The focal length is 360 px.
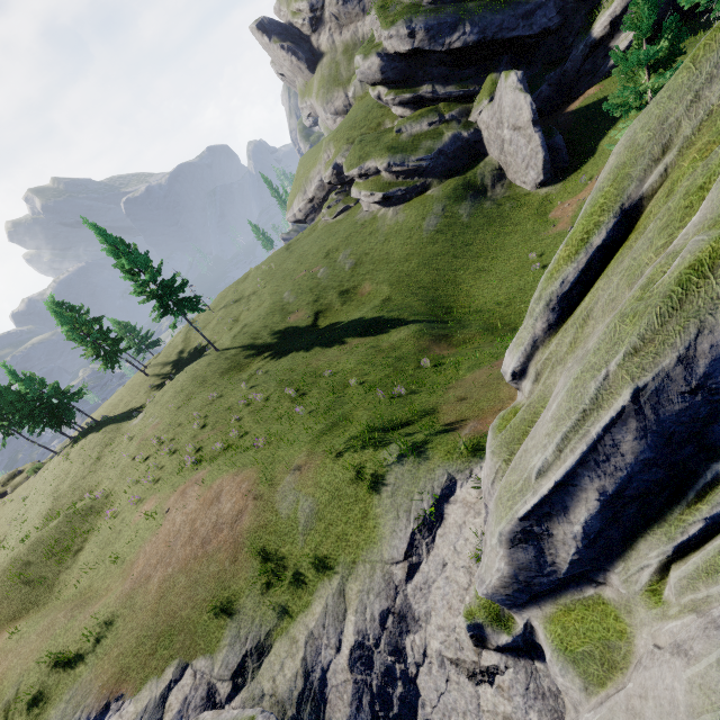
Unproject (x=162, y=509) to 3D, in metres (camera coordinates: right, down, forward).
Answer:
(-10.51, 7.93, 19.16)

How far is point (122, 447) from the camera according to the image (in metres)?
31.4

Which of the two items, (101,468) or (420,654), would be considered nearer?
(420,654)

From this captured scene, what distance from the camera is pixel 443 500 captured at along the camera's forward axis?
1046 cm

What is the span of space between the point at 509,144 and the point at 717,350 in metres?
35.4

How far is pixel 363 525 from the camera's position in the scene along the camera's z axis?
11.9m

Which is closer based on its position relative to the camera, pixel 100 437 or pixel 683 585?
pixel 683 585

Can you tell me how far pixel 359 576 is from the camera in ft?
36.8

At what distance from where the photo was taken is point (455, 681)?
8.75m

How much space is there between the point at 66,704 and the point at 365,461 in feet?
45.8

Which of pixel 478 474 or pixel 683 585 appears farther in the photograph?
pixel 478 474

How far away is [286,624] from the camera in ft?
38.9

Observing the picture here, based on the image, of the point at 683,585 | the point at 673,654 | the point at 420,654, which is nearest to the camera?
the point at 673,654

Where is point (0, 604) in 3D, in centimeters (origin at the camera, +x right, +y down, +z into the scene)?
(-2048, 1394, 2052)

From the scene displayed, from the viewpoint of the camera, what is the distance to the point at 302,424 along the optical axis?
63.2 feet

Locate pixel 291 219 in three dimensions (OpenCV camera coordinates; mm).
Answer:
(-11704, -24085, 61906)

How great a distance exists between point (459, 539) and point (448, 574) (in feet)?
2.99

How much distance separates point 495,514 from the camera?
5.91m

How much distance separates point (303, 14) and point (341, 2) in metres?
8.41

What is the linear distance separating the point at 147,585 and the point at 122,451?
18.8 metres

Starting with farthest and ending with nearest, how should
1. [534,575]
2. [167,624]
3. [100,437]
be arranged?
[100,437], [167,624], [534,575]

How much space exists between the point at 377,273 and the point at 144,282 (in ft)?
68.3

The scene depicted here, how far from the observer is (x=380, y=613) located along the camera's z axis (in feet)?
33.9
